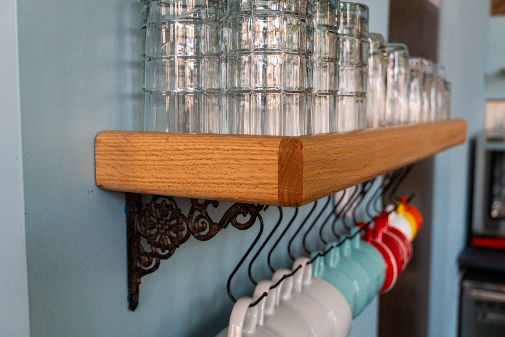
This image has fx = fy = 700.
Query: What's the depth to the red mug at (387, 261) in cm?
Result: 110
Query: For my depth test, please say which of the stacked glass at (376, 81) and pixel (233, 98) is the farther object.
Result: stacked glass at (376, 81)
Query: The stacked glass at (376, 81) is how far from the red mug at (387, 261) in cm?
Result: 33
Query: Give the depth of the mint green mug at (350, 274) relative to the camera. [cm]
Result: 96
